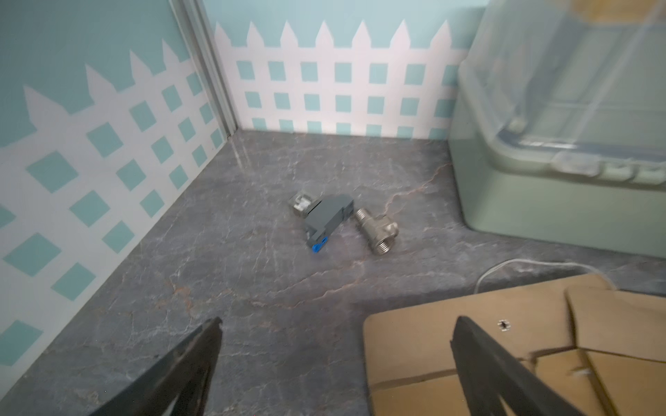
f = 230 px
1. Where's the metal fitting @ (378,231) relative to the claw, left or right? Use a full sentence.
Relative to the end effector, the metal fitting @ (378,231) falls on the right.
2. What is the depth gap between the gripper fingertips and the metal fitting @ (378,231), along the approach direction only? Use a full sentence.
Looking down the gripper's axis, the fingertips are behind the metal fitting @ (378,231) by 14.5 centimetres.
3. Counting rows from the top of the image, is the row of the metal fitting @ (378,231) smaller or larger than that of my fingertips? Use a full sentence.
The row number is smaller for the metal fitting @ (378,231).
